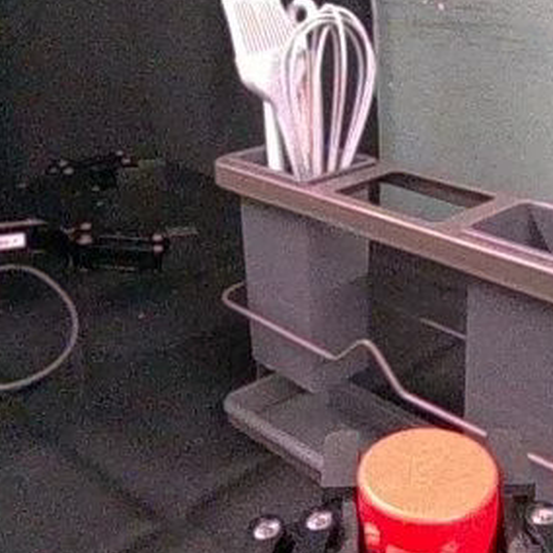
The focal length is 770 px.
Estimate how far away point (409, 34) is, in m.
1.013
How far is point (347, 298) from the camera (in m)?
0.406
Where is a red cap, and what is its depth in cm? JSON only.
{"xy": [425, 478], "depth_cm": 13.7}
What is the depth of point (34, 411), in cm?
46.3
